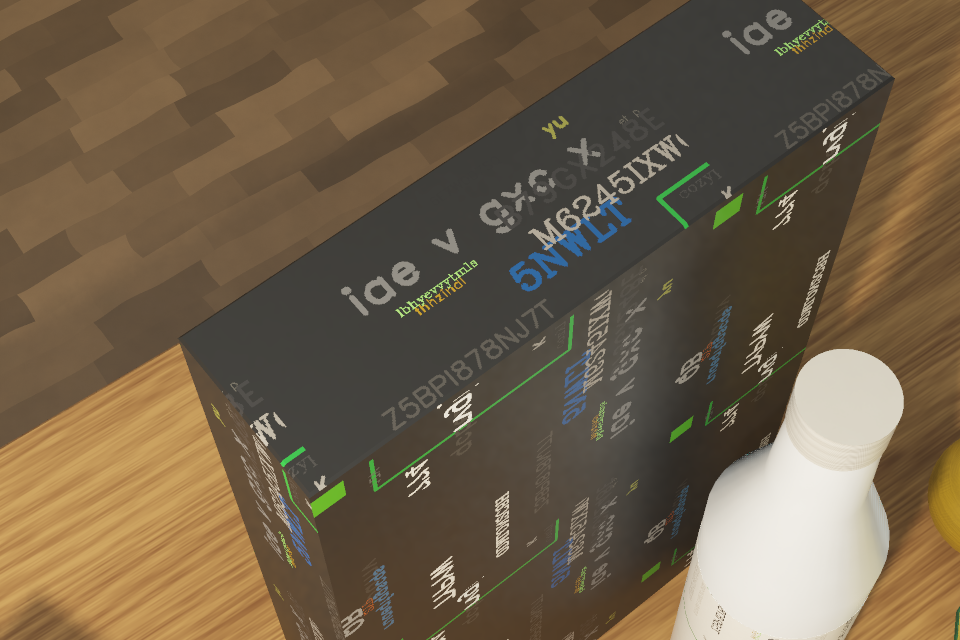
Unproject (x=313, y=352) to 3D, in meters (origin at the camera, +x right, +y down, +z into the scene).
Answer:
(-0.040, 0.008, 0.385)

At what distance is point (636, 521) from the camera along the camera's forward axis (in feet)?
1.854

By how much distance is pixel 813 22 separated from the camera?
0.433 m

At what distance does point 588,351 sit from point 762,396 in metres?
0.158

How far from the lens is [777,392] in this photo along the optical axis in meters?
0.568

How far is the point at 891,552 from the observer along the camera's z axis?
0.670m

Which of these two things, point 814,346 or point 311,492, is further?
point 814,346

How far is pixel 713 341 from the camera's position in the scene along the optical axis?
48.0 centimetres

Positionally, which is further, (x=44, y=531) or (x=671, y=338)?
(x=44, y=531)

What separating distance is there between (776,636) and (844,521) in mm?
64

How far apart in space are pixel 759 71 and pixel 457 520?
14.5 centimetres

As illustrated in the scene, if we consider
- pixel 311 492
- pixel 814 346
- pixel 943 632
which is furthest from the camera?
pixel 814 346

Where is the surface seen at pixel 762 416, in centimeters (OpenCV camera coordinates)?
(10.1, 3.4, 57.7)

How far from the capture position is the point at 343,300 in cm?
39.2

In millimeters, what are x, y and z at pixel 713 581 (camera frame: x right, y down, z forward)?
(77, 86, 533)

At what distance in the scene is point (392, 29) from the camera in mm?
1589

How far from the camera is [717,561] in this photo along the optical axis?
521 mm

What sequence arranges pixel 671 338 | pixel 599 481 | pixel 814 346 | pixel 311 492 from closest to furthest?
pixel 311 492, pixel 671 338, pixel 599 481, pixel 814 346

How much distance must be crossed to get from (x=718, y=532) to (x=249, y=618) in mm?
227

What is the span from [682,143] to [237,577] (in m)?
0.333

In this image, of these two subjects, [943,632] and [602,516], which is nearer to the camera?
[602,516]

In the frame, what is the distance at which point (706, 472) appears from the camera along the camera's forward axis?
58.1 centimetres

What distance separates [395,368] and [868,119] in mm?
149
